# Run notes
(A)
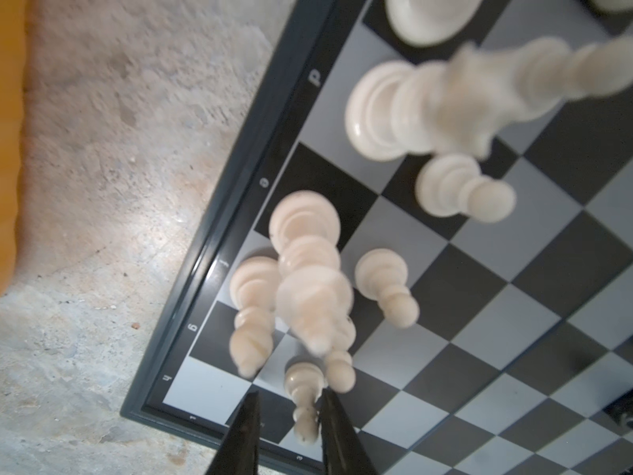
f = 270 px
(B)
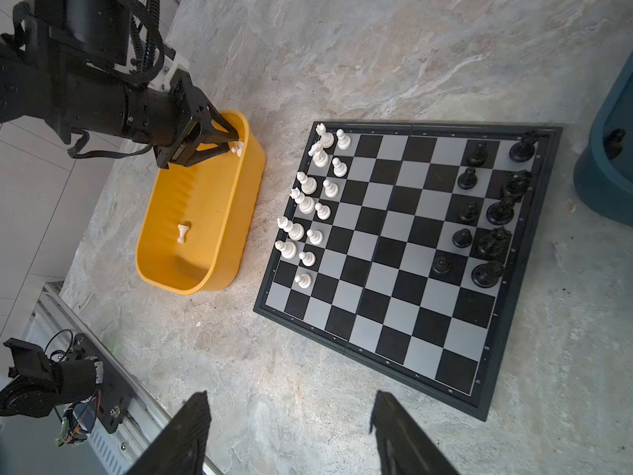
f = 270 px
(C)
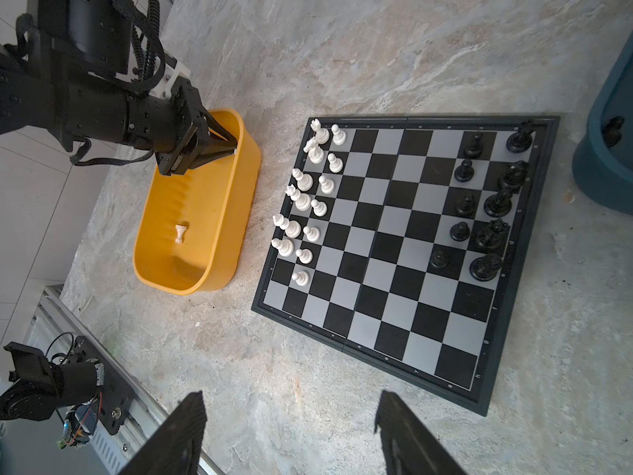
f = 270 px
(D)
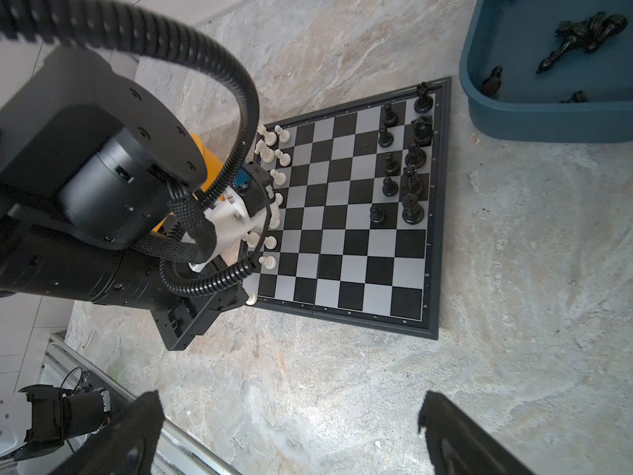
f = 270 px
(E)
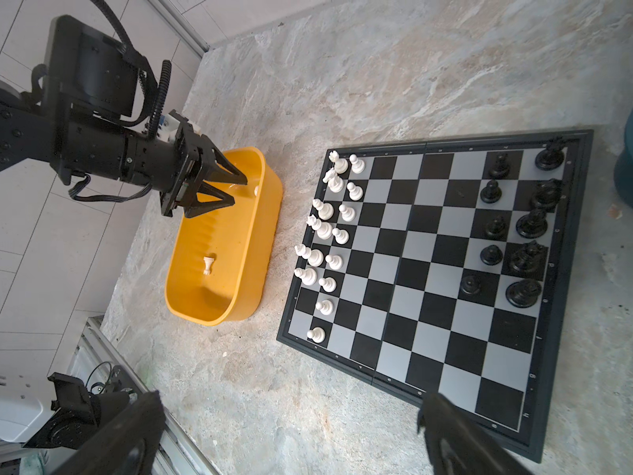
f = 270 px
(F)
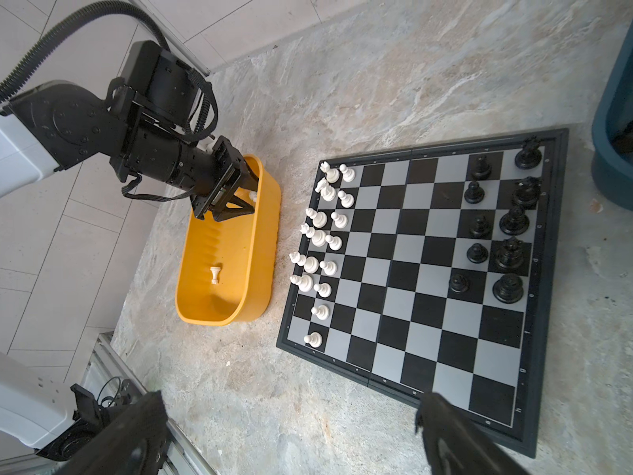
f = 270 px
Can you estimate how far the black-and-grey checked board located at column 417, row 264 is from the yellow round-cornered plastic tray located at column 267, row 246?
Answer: 20.4 centimetres
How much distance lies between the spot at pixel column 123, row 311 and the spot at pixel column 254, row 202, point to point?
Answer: 46.2 centimetres
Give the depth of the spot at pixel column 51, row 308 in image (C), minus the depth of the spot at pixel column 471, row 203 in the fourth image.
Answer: 25.6 centimetres
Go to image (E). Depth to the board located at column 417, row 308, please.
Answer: 26.8 centimetres
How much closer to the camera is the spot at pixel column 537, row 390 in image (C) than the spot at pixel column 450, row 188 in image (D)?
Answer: 6.1 centimetres
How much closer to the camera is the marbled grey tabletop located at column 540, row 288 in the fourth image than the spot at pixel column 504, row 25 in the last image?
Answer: 9.6 centimetres
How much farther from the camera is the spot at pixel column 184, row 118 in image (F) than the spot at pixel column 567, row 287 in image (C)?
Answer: 6.7 centimetres
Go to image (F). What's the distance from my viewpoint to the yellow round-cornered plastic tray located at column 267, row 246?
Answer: 38.7 centimetres
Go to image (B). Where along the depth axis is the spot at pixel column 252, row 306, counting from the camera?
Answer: 35.7 centimetres
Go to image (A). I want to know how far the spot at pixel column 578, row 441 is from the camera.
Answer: 13.4 centimetres
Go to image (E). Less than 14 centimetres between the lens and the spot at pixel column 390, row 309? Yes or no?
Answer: no
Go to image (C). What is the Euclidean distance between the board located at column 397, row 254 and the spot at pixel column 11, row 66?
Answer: 36.2 centimetres
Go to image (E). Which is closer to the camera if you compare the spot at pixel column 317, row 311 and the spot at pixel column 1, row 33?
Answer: the spot at pixel column 317, row 311
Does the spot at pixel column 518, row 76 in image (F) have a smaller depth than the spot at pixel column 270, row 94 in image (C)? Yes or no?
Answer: yes
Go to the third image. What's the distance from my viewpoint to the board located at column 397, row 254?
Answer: 28.2 centimetres
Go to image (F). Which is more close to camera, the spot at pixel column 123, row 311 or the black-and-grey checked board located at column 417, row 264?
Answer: the black-and-grey checked board located at column 417, row 264
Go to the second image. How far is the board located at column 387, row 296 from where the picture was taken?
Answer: 27.9 centimetres
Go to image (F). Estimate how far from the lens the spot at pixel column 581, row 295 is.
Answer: 23.5 centimetres
